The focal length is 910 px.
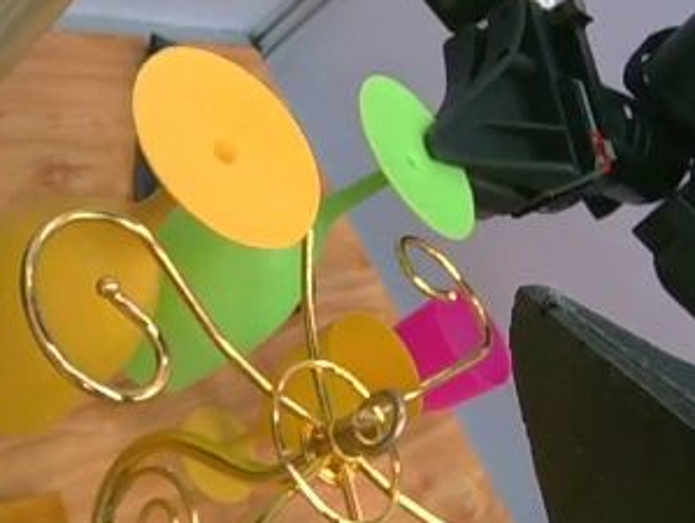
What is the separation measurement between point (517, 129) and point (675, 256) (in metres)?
0.13

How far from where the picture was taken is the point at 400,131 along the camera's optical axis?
0.37 metres

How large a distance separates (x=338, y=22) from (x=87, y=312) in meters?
0.78

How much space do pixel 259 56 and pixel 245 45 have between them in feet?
0.07

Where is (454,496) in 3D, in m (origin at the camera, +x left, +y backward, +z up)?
(-0.098, -0.896, -0.220)

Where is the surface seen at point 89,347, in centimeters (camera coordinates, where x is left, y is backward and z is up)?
(9.4, -32.5, -3.1)

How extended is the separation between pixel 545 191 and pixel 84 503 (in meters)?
0.36

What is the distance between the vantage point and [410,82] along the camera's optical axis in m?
1.00

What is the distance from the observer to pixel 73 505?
58.2 cm

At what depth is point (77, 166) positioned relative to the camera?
28.79 inches

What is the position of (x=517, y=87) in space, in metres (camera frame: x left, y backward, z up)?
(-0.081, -0.443, 0.084)

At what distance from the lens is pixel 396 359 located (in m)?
0.64

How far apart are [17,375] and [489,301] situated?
0.70m

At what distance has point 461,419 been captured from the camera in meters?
1.00

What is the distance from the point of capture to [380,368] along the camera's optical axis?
639mm

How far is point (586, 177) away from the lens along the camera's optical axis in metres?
0.43

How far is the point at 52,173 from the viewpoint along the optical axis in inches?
27.79
